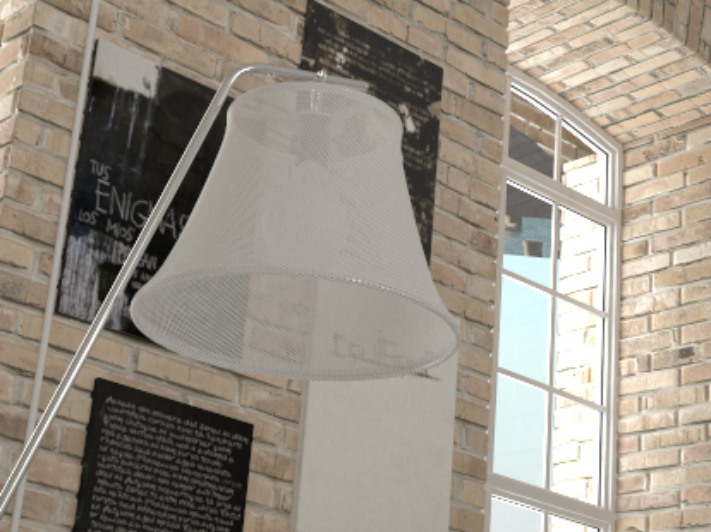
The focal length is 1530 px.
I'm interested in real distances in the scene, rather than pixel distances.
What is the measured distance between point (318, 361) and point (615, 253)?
445 cm

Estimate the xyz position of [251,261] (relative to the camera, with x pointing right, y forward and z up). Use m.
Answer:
(-0.13, 1.88, 0.01)

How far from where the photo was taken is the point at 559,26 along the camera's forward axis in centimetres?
603

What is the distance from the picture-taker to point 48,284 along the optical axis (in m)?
3.84

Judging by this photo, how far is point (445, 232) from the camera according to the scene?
16.0 feet

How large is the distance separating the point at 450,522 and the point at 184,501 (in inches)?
39.6

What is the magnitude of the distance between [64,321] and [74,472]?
0.38 metres

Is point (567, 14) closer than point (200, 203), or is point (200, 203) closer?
point (200, 203)

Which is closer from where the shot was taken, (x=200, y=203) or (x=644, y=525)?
(x=200, y=203)

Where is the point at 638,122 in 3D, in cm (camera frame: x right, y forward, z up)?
(120, 659, 61)

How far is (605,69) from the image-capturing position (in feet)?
20.7

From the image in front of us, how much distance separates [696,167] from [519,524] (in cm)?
169

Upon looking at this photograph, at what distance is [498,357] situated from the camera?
598 centimetres

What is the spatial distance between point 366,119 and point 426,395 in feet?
8.60

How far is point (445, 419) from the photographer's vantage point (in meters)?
4.66

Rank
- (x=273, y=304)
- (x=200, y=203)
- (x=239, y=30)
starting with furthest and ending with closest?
(x=239, y=30) → (x=273, y=304) → (x=200, y=203)

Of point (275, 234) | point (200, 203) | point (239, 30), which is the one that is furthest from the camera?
point (239, 30)

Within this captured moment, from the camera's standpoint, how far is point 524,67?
6.37 metres

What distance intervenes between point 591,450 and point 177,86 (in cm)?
277

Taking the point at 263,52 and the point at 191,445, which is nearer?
the point at 191,445

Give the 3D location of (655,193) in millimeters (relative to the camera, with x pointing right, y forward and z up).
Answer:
(1263, 6548, 308)

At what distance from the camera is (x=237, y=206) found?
77.9 inches

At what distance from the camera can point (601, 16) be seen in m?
5.94
